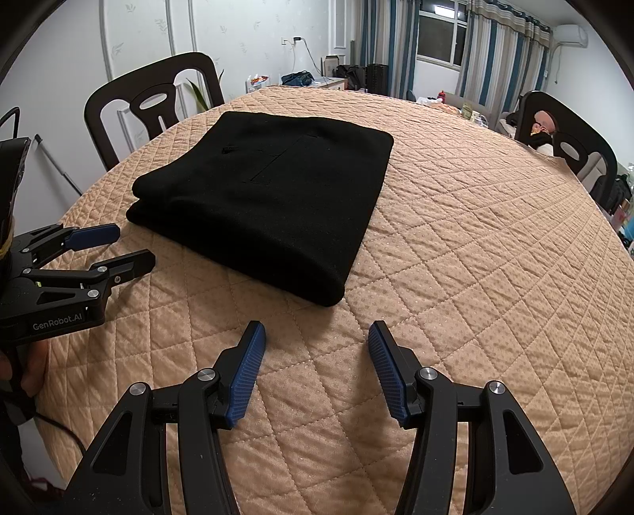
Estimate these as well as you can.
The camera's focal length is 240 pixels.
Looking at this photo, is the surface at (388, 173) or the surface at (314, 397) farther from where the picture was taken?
the surface at (388, 173)
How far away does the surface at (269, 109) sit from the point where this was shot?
37.7 cm
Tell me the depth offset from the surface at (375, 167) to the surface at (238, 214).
-4.9 cm
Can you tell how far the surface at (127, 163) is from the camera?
28.0 cm
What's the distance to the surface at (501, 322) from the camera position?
11.9 cm
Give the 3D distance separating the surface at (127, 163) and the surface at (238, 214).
32.6 cm
